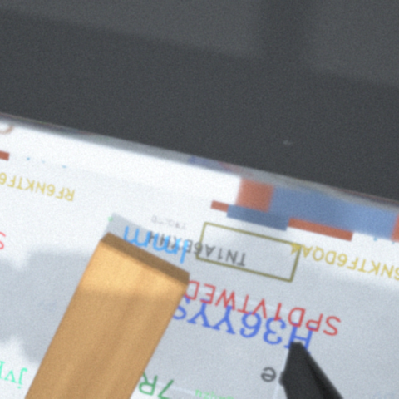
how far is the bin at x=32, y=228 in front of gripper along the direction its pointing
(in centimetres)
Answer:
3.8 cm
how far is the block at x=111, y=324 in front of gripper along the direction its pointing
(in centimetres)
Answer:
0.9 cm
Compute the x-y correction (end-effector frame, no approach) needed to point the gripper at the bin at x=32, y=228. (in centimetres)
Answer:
Left by 2.2 cm, up by 1.9 cm
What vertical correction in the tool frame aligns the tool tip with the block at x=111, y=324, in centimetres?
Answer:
Up by 0.5 cm
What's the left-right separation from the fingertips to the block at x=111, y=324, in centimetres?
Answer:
Right by 0.4 cm
